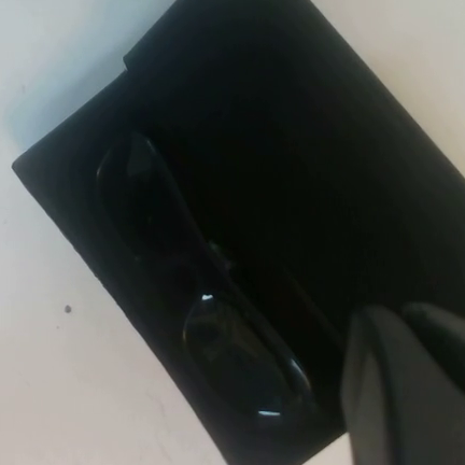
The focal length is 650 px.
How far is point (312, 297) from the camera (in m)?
0.25
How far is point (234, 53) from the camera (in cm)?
24.7
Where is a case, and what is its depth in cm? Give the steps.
Pixel: (293, 213)
Endpoints: (126, 314), (405, 112)
Apparent size = √((405 - 126)² + (314 - 112)²) = 344 px
Actual size ≈ 13.0 cm
Distance = focal length × actual size / apparent size = 650 × 13.0 / 344 = 24.6 cm
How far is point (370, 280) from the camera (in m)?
0.24
